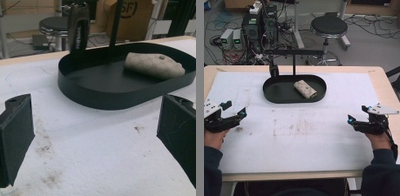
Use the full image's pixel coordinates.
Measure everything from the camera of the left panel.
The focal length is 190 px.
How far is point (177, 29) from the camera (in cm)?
136.8
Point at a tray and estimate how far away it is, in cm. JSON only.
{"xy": [99, 93], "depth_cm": 25.6}
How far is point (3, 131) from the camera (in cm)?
7.1
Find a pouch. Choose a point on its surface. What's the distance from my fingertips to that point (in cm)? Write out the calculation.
Where the fingertips would meet: at (95, 117), depth ≈ 11.4 cm
Pouch: at (153, 65), depth ≈ 34.8 cm
Ahead = object depth - fingertip depth = 34.8 - 11.4 = 23.4 cm
Right of the fingertips ≈ 12.8 cm
Down from the fingertips ≈ -7.9 cm
Distance = √(ahead² + right² + down²) = √(23.4² + 12.8² + (-7.9)²) = 27.8 cm
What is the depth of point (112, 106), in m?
0.27
